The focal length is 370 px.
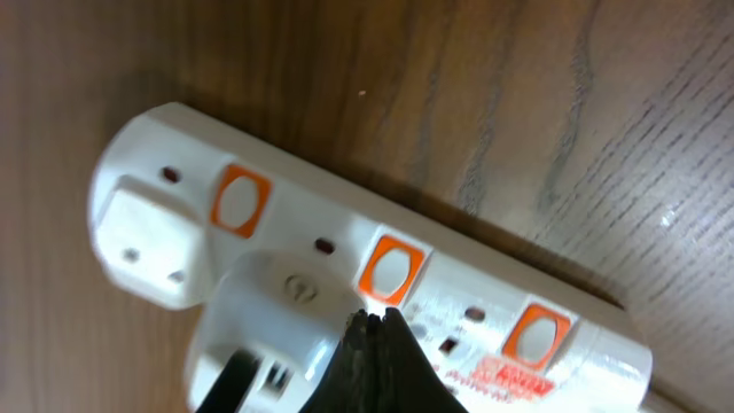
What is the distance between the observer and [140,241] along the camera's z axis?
0.13m

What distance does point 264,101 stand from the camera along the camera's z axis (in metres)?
0.12

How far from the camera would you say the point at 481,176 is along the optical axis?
0.12 meters

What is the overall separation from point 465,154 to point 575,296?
6.4 centimetres

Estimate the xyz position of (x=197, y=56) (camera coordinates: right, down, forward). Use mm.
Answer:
(-54, -48, 121)

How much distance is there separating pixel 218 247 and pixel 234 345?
0.04m

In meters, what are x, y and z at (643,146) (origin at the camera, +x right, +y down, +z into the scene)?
(0.082, -0.017, 0.107)

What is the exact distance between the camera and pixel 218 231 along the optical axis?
123 millimetres

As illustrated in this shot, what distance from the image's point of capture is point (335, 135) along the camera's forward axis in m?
0.12

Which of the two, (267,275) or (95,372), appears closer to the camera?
(267,275)

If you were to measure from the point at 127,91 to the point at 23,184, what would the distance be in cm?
8.3

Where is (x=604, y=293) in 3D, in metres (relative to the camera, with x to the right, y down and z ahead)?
(0.088, 0.032, 0.135)

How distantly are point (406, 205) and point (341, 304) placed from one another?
4.6 cm

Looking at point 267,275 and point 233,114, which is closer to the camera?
point 267,275

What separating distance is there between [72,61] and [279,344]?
0.408ft

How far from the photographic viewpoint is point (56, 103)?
0.463 feet

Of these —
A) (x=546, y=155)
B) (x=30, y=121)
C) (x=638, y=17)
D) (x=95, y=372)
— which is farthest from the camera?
(x=95, y=372)

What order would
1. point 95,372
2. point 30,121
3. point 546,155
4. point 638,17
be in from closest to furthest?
point 638,17
point 546,155
point 30,121
point 95,372

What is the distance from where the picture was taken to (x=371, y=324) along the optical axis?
0.283 feet

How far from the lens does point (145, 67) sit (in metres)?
0.13

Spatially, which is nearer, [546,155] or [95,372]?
[546,155]

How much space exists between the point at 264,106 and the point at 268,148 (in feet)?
0.05

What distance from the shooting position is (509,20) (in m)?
0.10
